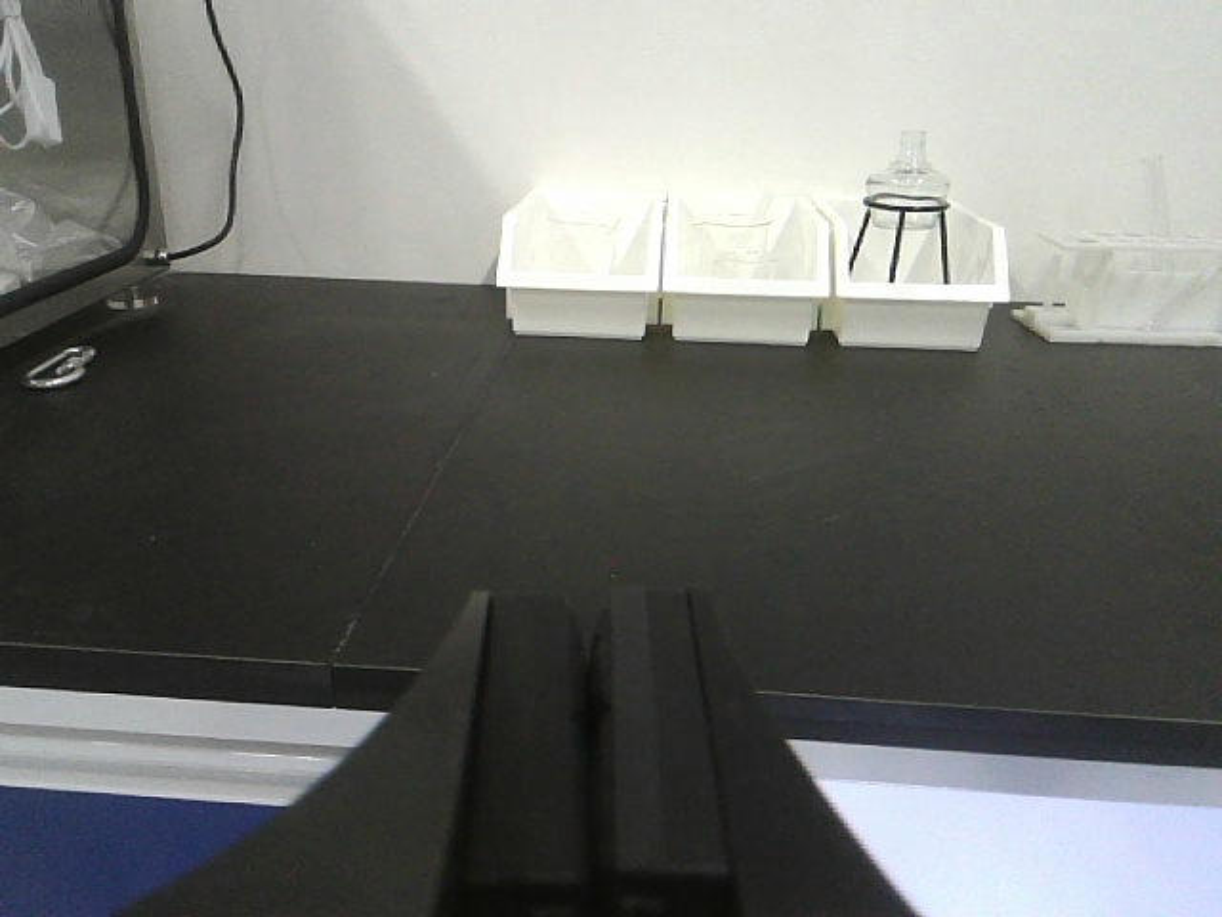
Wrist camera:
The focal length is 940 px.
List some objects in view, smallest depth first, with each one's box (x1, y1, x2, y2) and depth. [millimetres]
1. silver metal carabiner: [23, 346, 95, 390], 793 mm
2. white plastic bin: [819, 201, 1010, 352], 879 mm
3. black metal ring stand: [850, 193, 951, 285], 895 mm
4. clear glass bottle: [865, 130, 949, 229], 899 mm
5. white plastic bin: [1014, 233, 1222, 346], 938 mm
6. white plastic bin: [663, 195, 831, 346], 955 mm
7. white plastic bin: [496, 189, 664, 340], 963 mm

